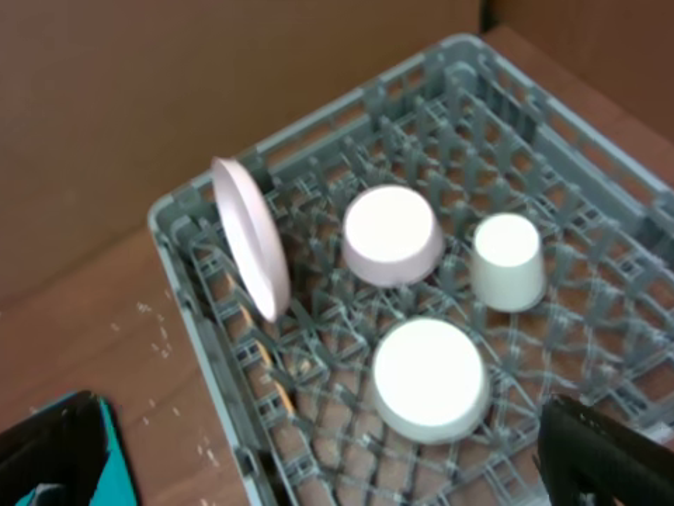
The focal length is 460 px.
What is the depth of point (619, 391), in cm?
44.1
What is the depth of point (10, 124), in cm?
50.8
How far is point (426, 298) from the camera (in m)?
0.536
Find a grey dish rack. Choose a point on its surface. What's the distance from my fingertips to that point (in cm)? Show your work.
Where the fingertips would meet: pixel (319, 418), depth ≈ 9.5 cm
Grey dish rack: pixel (643, 338), depth ≈ 45.2 cm
Forward = object depth - fingertip depth = 45.2 - 9.5 = 35.7 cm
Right of the fingertips ≈ 32.4 cm
Down from the fingertips ≈ 5.2 cm
Distance = √(forward² + right² + down²) = √(35.7² + 32.4² + 5.2²) = 48.5 cm
